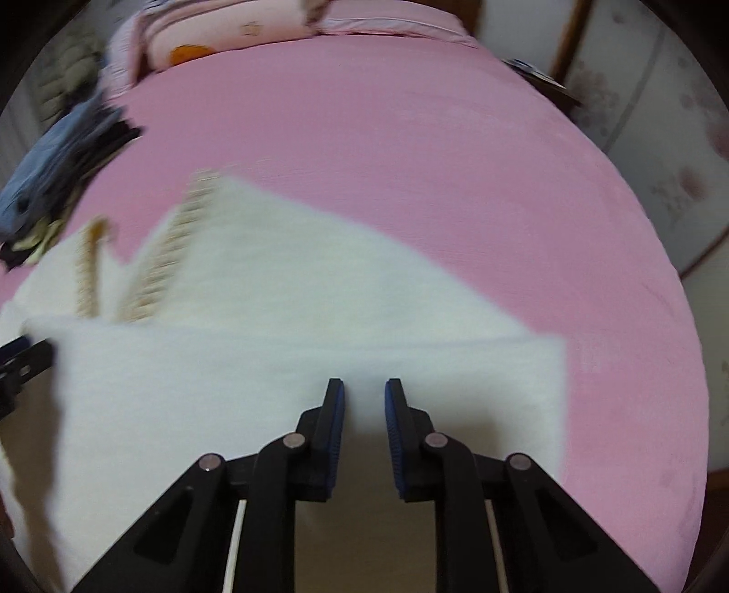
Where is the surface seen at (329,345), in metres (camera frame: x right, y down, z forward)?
(-0.016, 0.015, 0.138)

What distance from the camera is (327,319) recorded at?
14.5 centimetres

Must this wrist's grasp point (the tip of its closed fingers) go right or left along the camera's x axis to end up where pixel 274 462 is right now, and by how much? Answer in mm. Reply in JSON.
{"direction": "left", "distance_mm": 25}

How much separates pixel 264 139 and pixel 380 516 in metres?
0.336

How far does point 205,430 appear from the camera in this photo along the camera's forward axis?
111mm

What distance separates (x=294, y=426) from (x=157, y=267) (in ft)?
0.447

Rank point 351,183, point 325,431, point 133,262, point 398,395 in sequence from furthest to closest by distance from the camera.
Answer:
point 351,183, point 133,262, point 398,395, point 325,431

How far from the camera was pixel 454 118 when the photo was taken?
30.1 cm

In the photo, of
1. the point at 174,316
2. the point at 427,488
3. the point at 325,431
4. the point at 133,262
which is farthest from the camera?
the point at 133,262

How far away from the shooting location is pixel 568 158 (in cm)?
30.1

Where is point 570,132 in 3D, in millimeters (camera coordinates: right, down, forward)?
(419, -368, 362)

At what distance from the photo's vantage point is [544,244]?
20.1 cm

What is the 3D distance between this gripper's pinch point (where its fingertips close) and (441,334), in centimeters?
5.1

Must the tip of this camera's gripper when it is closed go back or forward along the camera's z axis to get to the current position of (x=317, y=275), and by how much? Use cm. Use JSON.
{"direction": "forward", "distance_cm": 2.7}

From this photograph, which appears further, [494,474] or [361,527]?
[361,527]

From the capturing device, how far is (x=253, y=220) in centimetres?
16.9

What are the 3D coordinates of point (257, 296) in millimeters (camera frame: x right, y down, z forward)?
(-57, -10, 148)

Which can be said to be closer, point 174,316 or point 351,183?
point 174,316

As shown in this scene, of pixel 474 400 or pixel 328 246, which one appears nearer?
pixel 474 400

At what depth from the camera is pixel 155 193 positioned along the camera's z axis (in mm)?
211

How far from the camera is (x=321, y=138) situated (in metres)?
0.250

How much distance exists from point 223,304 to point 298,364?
0.183ft

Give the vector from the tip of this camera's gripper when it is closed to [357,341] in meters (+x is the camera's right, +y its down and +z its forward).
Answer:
(-0.003, -0.023, 0.011)

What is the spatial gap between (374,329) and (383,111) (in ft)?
1.005

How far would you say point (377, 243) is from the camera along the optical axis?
170 mm

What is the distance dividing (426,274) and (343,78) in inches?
16.87

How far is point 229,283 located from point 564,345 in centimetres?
21.5
